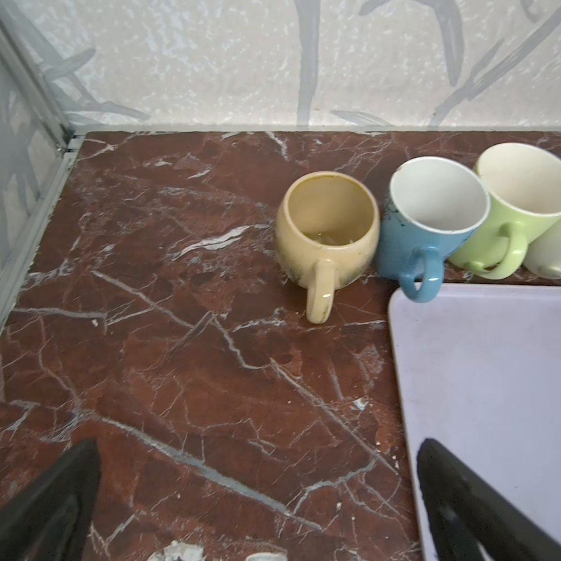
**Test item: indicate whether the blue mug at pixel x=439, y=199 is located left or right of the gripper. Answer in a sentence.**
Compared with the jaws, the blue mug at pixel x=439, y=199 is off to the right.

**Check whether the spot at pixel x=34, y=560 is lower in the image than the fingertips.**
Yes.

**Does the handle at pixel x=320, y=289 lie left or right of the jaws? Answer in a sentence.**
Relative to the gripper, the handle at pixel x=320, y=289 is on the right.

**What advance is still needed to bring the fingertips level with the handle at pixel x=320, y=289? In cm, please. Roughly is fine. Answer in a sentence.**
Along the gripper's pointing direction, the handle at pixel x=320, y=289 lies ahead of the fingertips by 17 centimetres.

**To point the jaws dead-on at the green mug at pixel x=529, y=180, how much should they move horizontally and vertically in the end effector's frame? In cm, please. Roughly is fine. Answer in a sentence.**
The sideways and vertical offset from the gripper's axis to the green mug at pixel x=529, y=180 is 26 centimetres right and 3 centimetres up.

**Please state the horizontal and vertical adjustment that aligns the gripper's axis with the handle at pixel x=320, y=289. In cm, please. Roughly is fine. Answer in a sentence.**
The in-plane displacement from the gripper axis to the handle at pixel x=320, y=289 amounts to 5 centimetres right and 4 centimetres down.

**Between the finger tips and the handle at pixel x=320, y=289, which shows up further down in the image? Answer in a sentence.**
In the image, the finger tips appear further down.

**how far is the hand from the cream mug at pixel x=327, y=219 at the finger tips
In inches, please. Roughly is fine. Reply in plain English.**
Straight-line range from the fingertips to the cream mug at pixel x=327, y=219: 11 inches.

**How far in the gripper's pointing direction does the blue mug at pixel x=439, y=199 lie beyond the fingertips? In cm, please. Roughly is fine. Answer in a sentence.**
The gripper's remaining advance to be level with the blue mug at pixel x=439, y=199 is 24 centimetres.

